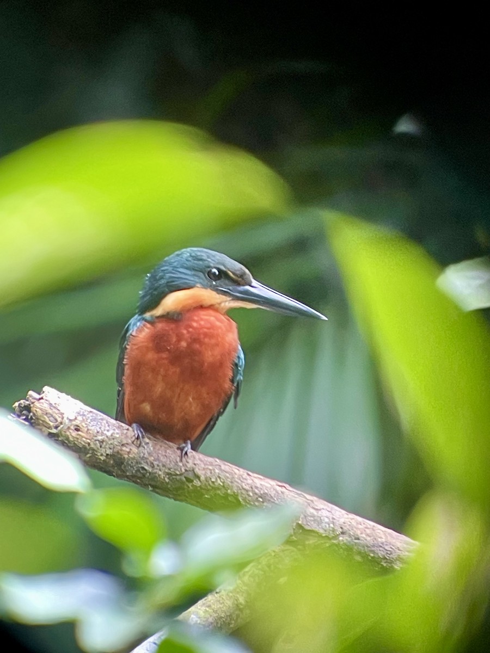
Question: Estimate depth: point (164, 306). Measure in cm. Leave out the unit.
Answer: 51.8

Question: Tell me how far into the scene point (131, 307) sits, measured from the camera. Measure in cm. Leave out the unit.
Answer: 49.9

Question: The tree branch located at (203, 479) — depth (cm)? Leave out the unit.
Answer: 48.6

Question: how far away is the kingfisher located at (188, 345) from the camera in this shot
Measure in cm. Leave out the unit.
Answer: 53.2

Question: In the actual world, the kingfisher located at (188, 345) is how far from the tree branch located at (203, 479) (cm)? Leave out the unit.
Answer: 8.0

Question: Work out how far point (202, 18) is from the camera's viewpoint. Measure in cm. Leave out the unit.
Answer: 50.7

